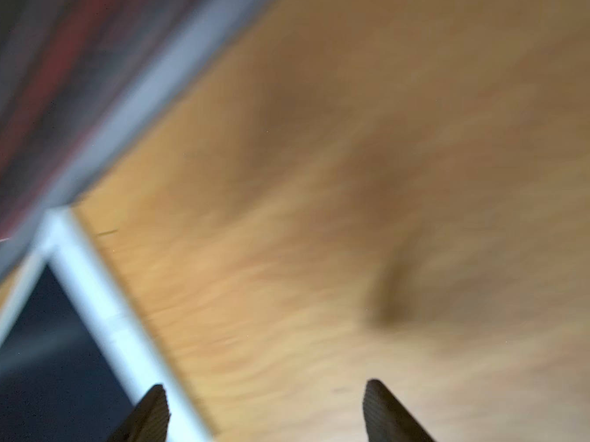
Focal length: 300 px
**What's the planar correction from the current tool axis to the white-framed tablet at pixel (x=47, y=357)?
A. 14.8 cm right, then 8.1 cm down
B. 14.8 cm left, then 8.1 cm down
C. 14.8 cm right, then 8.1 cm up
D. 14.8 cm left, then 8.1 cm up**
B

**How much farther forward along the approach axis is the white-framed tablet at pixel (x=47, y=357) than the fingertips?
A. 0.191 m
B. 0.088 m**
B

